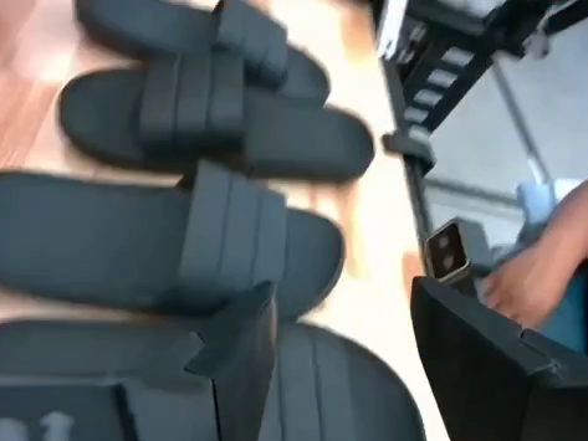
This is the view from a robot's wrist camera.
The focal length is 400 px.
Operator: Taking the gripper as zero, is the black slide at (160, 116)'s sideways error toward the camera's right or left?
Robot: left
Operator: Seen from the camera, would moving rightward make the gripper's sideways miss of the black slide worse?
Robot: yes
